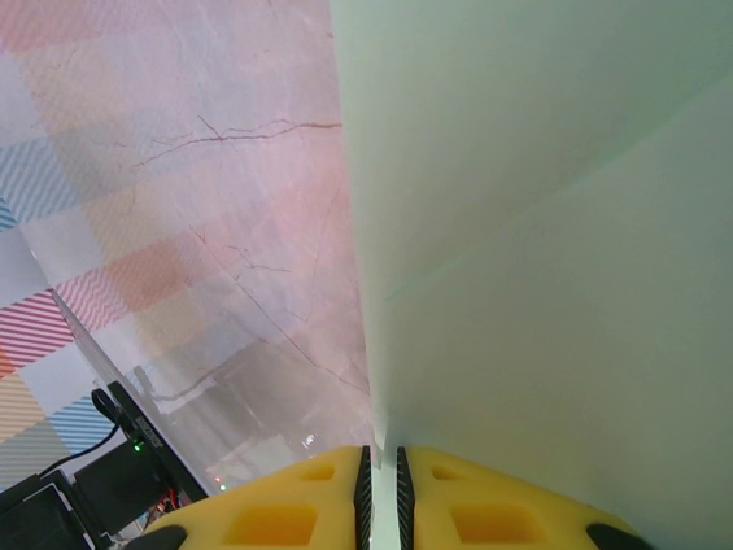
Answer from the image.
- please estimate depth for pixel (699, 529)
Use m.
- 0.054 m.
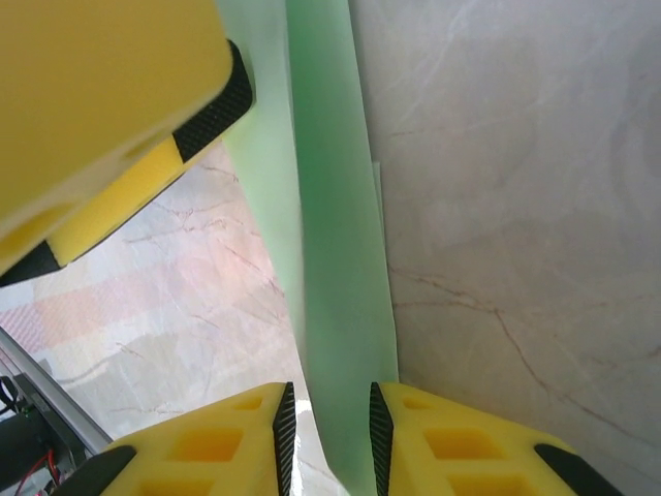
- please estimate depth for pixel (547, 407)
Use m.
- 0.074 m.
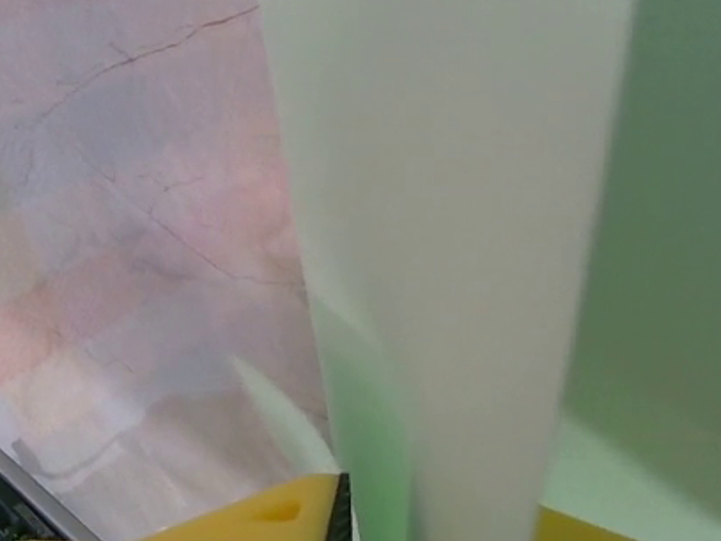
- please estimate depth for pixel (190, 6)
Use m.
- 0.123 m.
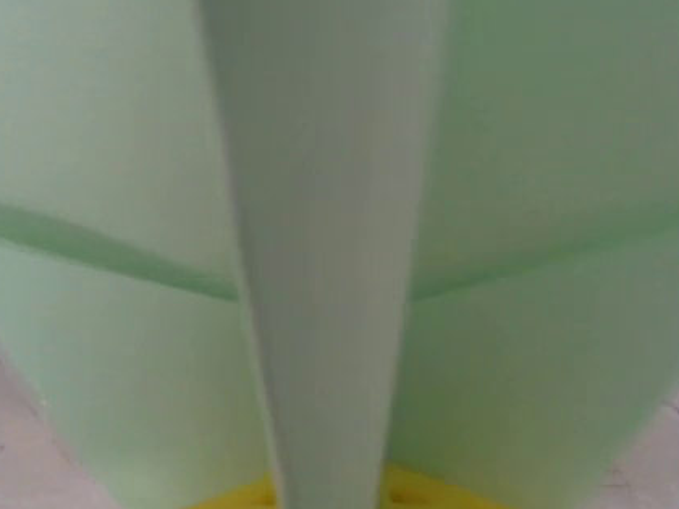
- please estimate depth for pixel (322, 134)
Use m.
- 0.075 m.
